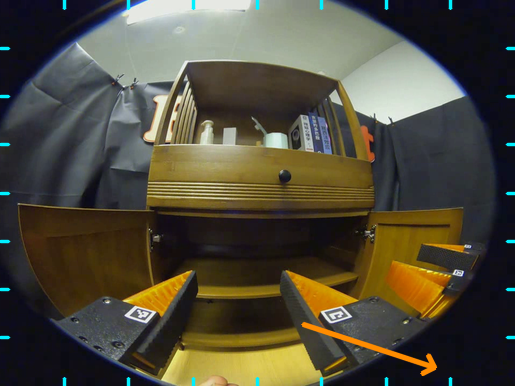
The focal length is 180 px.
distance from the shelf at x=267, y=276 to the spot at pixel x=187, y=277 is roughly 0.384m
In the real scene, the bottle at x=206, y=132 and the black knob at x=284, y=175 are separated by 0.383m, point to point.
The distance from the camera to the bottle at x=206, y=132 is 0.549m.
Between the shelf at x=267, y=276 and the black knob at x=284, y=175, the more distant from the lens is the shelf.
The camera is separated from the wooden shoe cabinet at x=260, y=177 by 0.319m.
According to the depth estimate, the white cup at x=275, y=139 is 0.497m from the camera.
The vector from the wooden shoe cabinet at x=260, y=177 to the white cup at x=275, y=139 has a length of 0.239m.
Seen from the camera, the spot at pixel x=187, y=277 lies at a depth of 0.118m.
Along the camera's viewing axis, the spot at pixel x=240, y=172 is 0.312m out.
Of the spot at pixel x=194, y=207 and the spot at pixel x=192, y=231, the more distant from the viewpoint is the spot at pixel x=192, y=231.
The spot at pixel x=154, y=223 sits 0.318m from the camera.
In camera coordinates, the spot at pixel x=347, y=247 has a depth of 0.453m.
